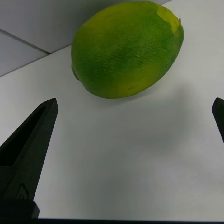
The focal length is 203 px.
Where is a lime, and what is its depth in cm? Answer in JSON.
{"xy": [127, 49], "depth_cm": 12.9}
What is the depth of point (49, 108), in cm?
10.8
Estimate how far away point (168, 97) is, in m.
0.183
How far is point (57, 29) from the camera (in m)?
0.171
